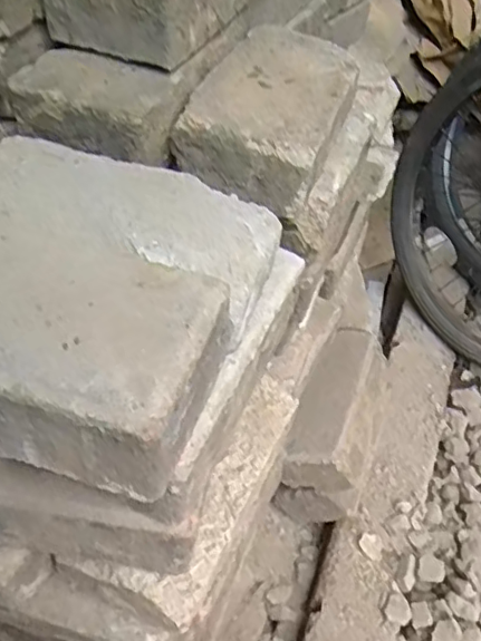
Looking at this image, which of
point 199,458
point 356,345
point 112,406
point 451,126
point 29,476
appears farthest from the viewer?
point 451,126

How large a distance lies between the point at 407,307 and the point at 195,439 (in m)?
0.773

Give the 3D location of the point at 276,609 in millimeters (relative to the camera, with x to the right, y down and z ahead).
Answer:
(44, 349, 769)

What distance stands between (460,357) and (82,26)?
2.496 feet

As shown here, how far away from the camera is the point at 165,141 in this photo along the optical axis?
44.7 cm

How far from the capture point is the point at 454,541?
77.1 cm

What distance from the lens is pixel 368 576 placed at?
2.440ft

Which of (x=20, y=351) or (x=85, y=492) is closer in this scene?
(x=20, y=351)

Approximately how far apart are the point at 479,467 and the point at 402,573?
0.183 meters

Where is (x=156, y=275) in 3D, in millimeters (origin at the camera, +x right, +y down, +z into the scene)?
(-45, -24, 337)

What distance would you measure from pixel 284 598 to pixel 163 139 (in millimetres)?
586

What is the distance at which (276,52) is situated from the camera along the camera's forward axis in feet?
1.715

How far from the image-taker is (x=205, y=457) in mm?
354

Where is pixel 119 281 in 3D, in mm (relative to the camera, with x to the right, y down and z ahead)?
(-63, -21, 329)

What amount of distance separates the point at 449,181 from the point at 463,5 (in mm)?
444

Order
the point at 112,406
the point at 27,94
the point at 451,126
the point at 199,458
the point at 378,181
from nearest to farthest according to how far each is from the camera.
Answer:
1. the point at 112,406
2. the point at 199,458
3. the point at 27,94
4. the point at 378,181
5. the point at 451,126

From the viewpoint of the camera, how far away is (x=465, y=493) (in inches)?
31.99

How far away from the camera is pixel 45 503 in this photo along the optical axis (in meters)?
0.372

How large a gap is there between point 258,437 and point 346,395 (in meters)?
0.274

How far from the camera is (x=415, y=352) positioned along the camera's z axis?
978mm

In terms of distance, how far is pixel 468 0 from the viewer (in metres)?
1.225

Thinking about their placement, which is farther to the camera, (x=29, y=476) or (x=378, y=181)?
(x=378, y=181)
